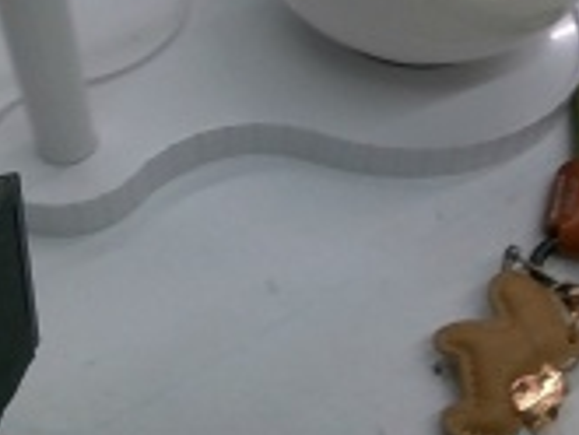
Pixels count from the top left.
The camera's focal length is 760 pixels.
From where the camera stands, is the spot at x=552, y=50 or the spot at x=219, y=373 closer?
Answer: the spot at x=219, y=373
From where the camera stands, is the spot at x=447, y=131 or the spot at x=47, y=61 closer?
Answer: the spot at x=47, y=61
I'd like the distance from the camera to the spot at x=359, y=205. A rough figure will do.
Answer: 27 cm
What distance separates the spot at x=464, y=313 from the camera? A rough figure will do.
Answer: 24 cm
